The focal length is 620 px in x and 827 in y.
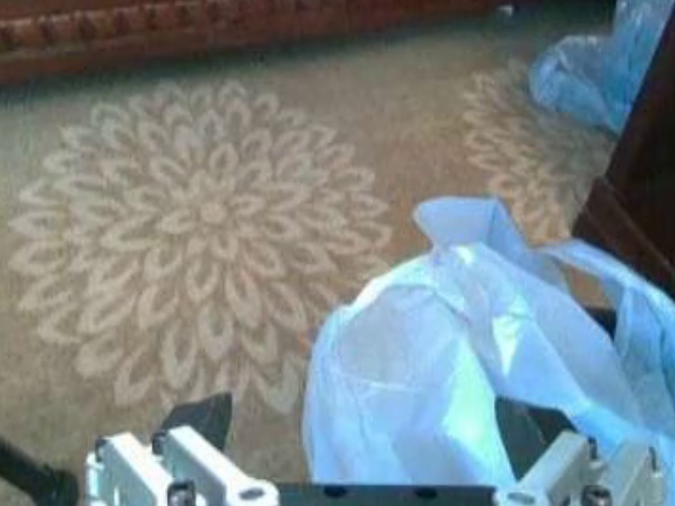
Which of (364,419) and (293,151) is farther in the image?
(293,151)

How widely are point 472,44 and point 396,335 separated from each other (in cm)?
92.9

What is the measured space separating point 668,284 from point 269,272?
469 mm

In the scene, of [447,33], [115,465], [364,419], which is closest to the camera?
[115,465]

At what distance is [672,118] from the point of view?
703mm

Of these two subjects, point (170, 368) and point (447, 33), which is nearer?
point (170, 368)

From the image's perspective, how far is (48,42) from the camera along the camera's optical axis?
2.336 feet

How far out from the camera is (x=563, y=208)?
2.877 feet

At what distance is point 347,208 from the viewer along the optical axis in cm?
80.0

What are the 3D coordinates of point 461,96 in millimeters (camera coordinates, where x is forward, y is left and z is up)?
(1002, -202, 193)

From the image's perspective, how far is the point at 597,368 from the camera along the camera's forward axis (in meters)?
0.32

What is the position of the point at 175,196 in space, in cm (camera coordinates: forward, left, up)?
(76.0, 19.9, 5.3)

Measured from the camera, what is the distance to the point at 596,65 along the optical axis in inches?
40.38

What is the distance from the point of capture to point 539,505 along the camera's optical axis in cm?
12.6

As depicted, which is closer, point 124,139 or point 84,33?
point 84,33

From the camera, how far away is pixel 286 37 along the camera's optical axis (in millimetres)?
861

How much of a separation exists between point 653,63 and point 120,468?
0.74 m

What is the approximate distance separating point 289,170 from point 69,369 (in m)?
0.34

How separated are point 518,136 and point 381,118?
0.723ft

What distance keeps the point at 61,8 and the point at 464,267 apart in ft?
1.95

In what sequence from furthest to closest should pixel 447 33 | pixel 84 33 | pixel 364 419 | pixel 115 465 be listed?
pixel 447 33
pixel 84 33
pixel 364 419
pixel 115 465

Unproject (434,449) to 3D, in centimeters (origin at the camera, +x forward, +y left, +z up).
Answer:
(24.1, -3.7, -5.6)

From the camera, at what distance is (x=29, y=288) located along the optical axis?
65.0 cm
